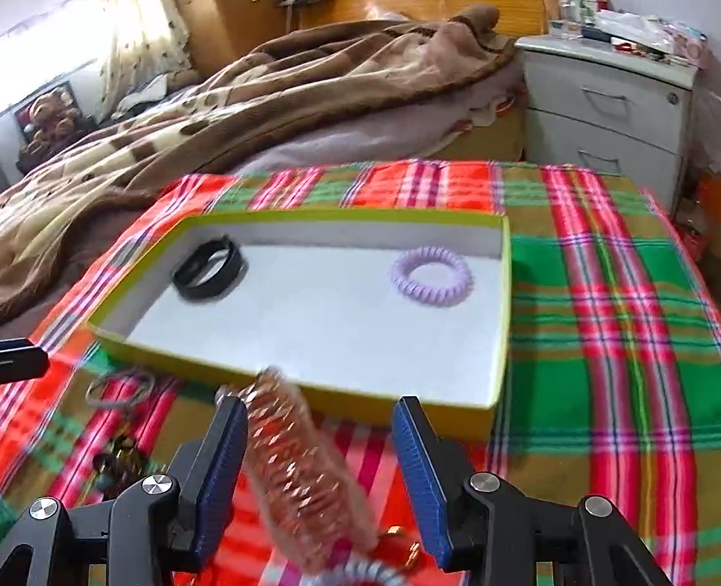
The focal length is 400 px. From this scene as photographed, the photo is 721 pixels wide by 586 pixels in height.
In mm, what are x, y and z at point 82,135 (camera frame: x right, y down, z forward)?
(-1449, -871, 1609)

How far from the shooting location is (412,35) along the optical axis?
3.094 feet

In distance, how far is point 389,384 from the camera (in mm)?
206

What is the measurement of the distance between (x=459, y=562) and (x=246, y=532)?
12.9 centimetres

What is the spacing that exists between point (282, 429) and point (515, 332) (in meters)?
0.15

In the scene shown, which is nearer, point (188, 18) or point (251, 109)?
point (251, 109)

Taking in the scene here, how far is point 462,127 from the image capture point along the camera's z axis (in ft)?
2.49

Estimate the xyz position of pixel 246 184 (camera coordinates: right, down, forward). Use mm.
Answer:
(-128, -124, 427)

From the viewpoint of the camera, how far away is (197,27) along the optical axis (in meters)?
1.78

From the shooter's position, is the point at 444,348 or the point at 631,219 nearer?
the point at 444,348

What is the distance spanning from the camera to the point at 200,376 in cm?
21.0

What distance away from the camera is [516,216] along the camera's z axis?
0.998 feet

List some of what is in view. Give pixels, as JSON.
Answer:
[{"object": "pink coil bracelet", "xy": [304, 475]}, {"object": "black band", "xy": [209, 274]}, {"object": "purple coil tie", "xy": [431, 271]}]

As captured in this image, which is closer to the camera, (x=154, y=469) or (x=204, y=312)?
(x=154, y=469)

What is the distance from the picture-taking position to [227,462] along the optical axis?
0.280 ft

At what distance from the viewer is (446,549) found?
0.211 feet

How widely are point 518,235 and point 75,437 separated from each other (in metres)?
0.35

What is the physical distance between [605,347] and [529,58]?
77.2cm
